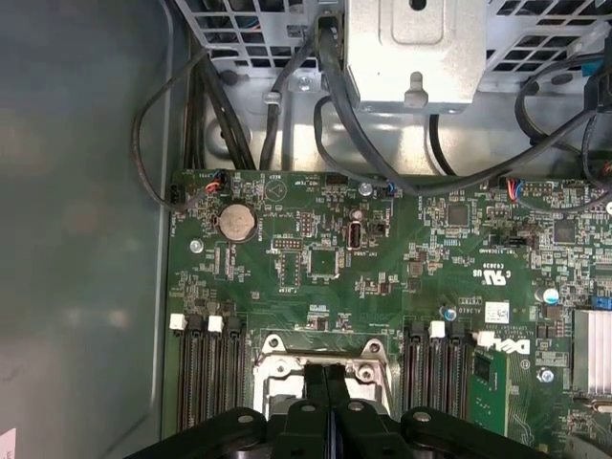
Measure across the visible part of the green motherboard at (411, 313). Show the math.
Physical span: about 22.7 cm
Endpoints: (167, 302), (588, 321)
Span in pixels = sqrt((588 - 167)^2 + (321 - 302)^2) = 421 px
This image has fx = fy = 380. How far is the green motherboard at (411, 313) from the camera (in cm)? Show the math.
Depth = focal length * physical span / span in pixels = 380 * 22.7 / 421 = 20.5 cm
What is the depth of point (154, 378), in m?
0.207
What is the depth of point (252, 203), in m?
0.216
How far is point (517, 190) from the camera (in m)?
0.190
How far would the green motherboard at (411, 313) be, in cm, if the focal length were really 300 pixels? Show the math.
Depth = focal length * physical span / span in pixels = 300 * 22.7 / 421 = 16.2 cm
